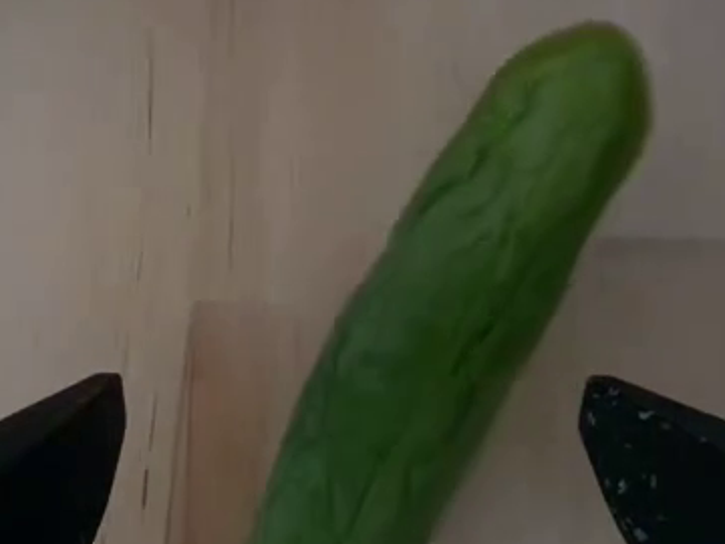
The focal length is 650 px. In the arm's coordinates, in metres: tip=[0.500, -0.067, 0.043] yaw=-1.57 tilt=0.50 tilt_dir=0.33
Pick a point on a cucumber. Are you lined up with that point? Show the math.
Cucumber: pixel (433, 361)
Spot straight below the gripper: (371, 409)
Error right in the picture ≈ 0.011 m
Error up in the picture ≈ 0.008 m
Picture right, in the arm's axes = (cos(yaw), sin(yaw)) = (cos(-1.57), sin(-1.57)) = (0.001, -1.000)
Picture up, in the arm's axes = (-sin(yaw), cos(yaw)) = (1.000, 0.001)
Move = error right × picture right + error up × picture up = 0.011 × (0.001, -1.000) + 0.008 × (1.000, 0.001) = (0.008, -0.011) m
Target = tip + move = (0.500, -0.067) + (0.008, -0.011) = (0.508, -0.078) m
Distance to move = √(0.008² + (-0.011)²) = 0.014 m
Lined up (within 0.02 m)? 0.014 < 0.02, so yes
